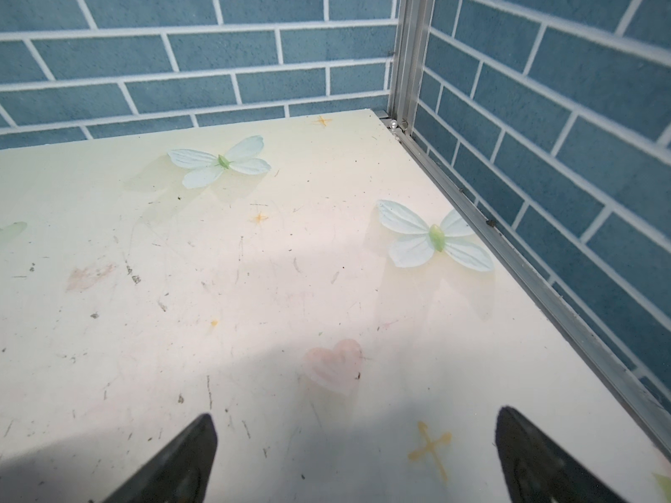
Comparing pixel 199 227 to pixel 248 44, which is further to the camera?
pixel 248 44

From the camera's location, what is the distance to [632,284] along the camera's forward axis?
20.4 centimetres

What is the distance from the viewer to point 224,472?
5.55 inches

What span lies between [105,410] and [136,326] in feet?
0.161

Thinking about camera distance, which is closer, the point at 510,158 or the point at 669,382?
the point at 669,382

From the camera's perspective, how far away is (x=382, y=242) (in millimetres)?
247

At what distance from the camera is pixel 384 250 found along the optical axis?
0.241 m

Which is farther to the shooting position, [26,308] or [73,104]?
[73,104]

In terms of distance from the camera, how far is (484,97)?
0.314 metres

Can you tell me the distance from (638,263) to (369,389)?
22.0cm

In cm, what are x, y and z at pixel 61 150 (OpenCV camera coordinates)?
(-30.8, -10.6, 34.5)

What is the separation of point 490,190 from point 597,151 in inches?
4.62

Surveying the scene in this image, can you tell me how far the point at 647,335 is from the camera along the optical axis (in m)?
0.198

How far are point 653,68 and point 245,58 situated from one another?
397mm

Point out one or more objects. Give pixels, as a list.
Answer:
- metal rail (553,313)

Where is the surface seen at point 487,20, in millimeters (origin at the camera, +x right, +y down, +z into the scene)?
(158, -224, 293)

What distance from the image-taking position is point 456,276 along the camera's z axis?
0.729 ft

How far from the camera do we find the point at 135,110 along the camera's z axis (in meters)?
0.383
